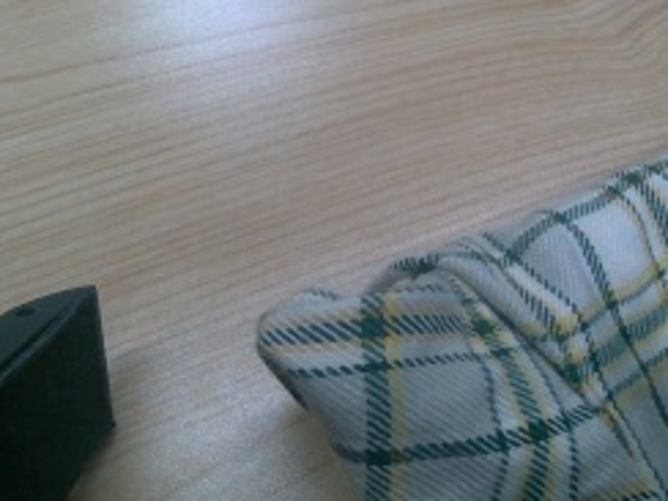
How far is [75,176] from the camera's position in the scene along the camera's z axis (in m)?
0.12

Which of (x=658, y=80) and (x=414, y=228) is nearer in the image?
(x=414, y=228)

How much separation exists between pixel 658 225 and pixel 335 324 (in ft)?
0.22

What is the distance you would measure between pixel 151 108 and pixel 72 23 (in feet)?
0.11

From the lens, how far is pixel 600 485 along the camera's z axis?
0.07 m

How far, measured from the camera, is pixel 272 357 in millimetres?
72

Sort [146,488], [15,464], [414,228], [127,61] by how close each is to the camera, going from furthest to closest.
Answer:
[127,61] > [414,228] > [146,488] > [15,464]

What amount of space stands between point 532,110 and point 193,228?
78mm

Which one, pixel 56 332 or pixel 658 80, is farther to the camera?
pixel 658 80

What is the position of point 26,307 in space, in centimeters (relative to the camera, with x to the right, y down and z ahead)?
(-4.1, 0.8, 7.9)

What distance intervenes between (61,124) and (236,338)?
62 mm

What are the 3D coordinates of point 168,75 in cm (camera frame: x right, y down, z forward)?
(-3.7, -3.9, 13.3)

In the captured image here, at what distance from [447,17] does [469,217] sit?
5.8 centimetres

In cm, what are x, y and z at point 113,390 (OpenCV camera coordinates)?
(-3.6, 2.3, 9.8)

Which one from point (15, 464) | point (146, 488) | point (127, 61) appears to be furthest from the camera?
point (127, 61)

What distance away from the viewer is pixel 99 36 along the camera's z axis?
13.9cm

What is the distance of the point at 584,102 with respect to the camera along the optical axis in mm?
134

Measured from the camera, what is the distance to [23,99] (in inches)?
5.07

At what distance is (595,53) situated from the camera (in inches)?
5.58

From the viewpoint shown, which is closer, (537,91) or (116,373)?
(116,373)

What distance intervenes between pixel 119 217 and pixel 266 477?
57mm

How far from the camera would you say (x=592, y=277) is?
9.8cm

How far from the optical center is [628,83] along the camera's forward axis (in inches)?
5.40
